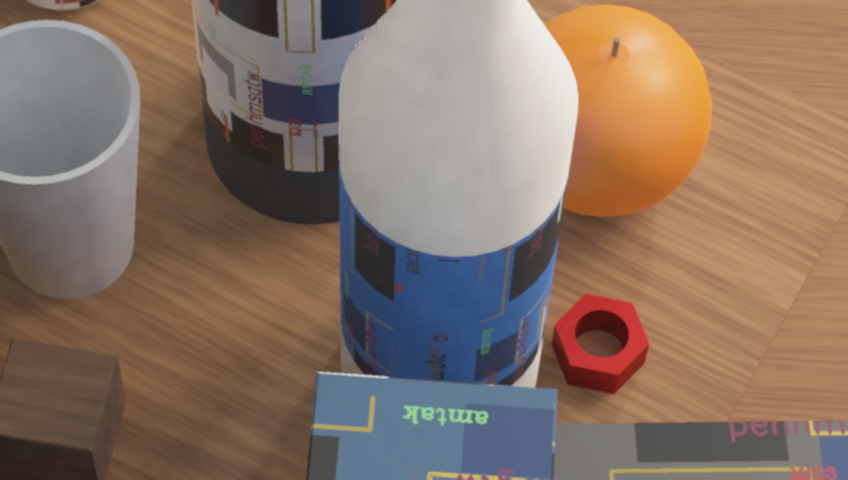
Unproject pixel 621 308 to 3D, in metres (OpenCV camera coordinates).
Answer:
(0.076, 0.026, 0.880)

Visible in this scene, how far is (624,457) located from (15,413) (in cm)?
22.0

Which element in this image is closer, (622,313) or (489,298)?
(489,298)

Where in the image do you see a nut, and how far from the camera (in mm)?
(610, 322), 886 mm

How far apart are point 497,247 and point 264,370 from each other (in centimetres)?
17.5

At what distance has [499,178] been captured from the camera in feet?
2.307

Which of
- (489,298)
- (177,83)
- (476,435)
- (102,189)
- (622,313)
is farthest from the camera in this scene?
(177,83)

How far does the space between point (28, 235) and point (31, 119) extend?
5.5cm

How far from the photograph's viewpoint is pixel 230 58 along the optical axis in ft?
2.731

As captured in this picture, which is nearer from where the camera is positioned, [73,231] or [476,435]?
[476,435]

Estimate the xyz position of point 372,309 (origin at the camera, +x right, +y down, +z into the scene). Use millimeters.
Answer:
(-18, 24, 789)

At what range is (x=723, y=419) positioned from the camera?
0.876 metres

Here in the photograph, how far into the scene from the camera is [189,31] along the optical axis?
0.962 meters

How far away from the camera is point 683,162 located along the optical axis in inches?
34.60

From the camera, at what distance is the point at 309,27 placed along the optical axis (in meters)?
0.799

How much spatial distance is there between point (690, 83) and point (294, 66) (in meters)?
0.158

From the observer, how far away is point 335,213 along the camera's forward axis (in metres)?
0.910

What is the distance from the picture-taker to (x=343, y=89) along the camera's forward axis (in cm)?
72.0
